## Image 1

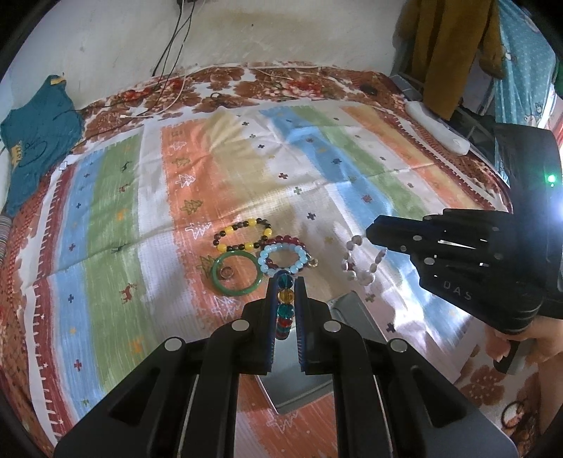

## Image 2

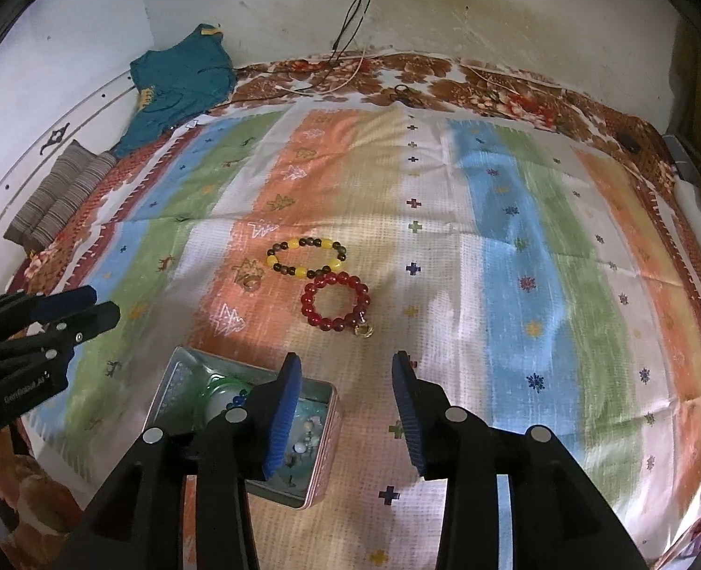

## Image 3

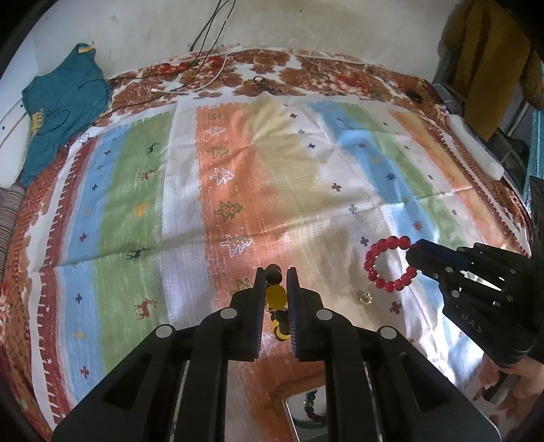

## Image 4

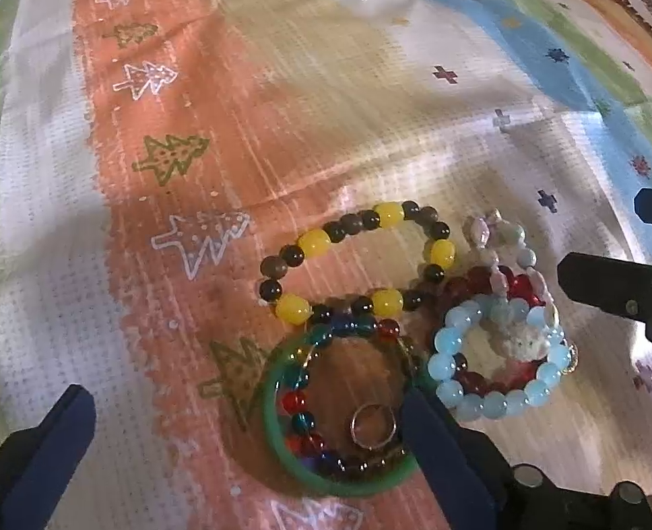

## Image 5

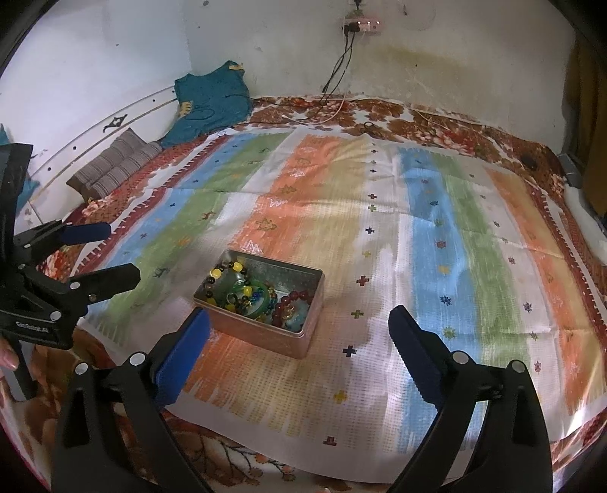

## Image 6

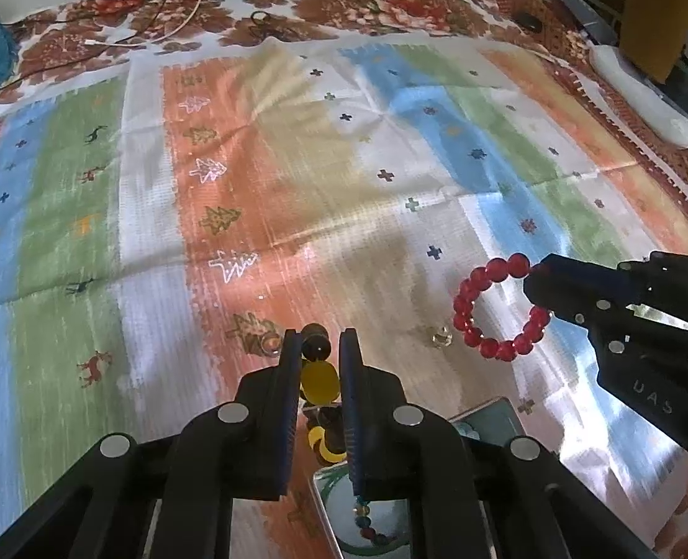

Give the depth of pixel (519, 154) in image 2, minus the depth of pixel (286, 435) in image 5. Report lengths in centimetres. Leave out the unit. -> 27.4
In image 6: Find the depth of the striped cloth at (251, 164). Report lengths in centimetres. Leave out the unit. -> 40.2
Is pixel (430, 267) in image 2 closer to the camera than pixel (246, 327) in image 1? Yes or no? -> no
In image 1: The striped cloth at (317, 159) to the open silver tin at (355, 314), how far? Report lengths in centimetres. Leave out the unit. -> 36.5
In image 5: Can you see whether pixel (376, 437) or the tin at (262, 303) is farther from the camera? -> tin at (262, 303)
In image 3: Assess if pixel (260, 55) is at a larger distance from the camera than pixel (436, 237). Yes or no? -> yes
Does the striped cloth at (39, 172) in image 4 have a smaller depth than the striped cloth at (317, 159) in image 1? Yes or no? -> yes
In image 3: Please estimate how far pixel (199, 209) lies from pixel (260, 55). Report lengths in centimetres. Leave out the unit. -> 70.3
